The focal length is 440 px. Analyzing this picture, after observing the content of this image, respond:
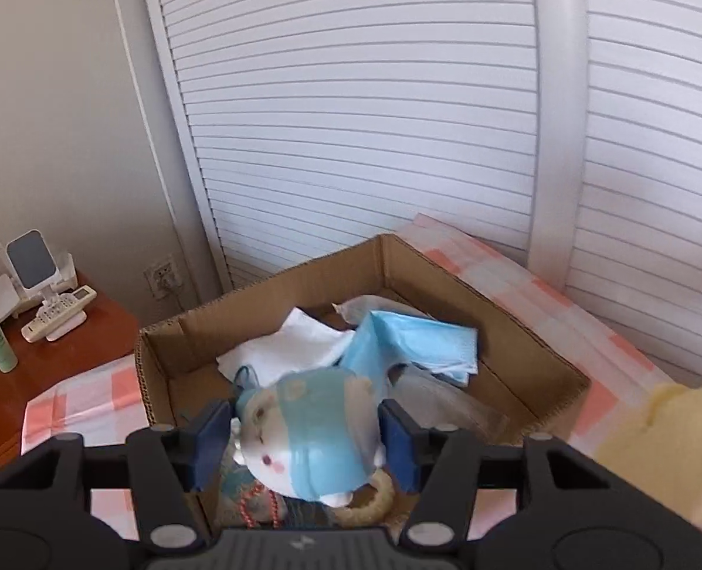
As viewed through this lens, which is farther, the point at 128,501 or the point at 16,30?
the point at 16,30

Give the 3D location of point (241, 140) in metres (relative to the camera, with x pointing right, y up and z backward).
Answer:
(-0.198, 0.272, -0.765)

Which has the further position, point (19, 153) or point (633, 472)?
point (19, 153)

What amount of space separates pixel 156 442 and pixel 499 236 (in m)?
0.522

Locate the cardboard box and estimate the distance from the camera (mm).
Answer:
[512, 344], 304 mm

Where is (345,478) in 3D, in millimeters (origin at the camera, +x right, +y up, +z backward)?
(-1, -57, -121)

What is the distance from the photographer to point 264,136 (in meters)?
0.722

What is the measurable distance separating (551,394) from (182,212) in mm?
904

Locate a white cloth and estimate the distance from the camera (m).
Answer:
(290, 350), 0.347 m

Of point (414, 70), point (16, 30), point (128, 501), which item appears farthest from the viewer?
point (16, 30)

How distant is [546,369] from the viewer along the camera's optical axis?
0.274 metres

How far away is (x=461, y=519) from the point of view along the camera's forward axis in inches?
2.54

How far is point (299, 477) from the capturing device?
0.393ft

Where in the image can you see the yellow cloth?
(688, 450)

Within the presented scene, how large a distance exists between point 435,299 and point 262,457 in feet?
0.931

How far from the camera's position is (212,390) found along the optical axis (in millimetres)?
357

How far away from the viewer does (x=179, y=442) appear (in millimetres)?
98

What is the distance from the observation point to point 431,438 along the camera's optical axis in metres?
0.103

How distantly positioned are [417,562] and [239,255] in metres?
0.981

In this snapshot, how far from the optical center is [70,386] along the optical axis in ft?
1.249
